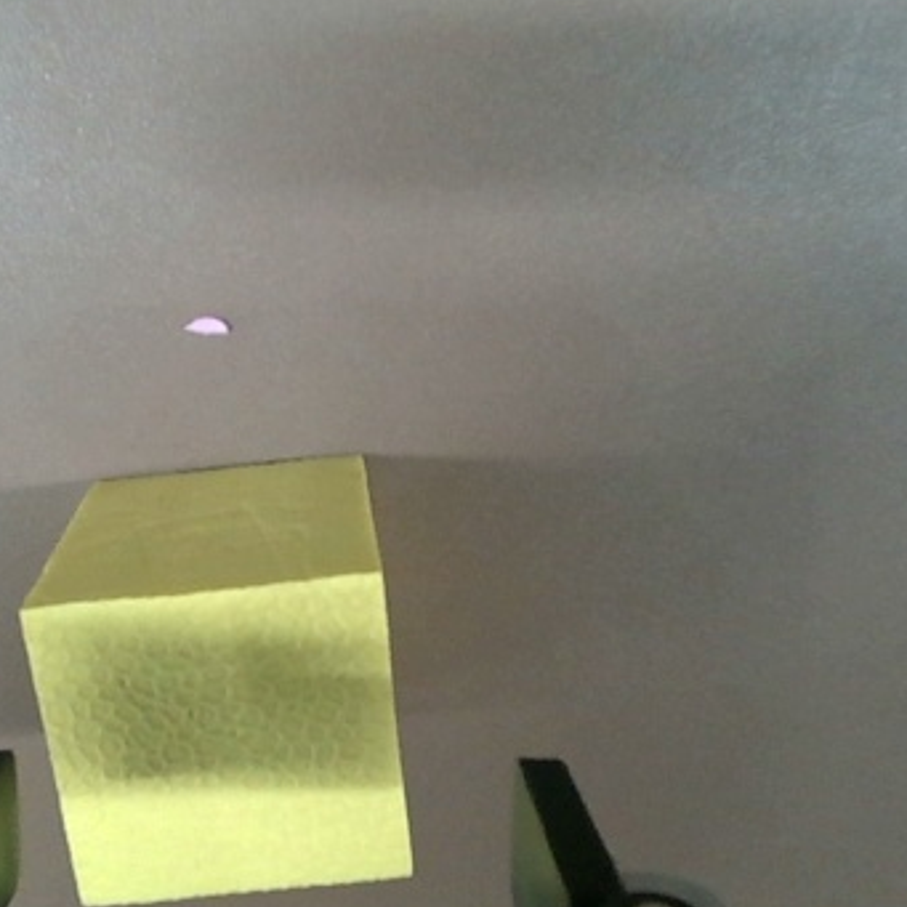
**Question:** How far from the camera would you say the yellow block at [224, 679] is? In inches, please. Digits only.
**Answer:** 7

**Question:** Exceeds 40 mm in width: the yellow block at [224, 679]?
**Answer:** yes

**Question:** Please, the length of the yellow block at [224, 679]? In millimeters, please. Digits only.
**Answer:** 83

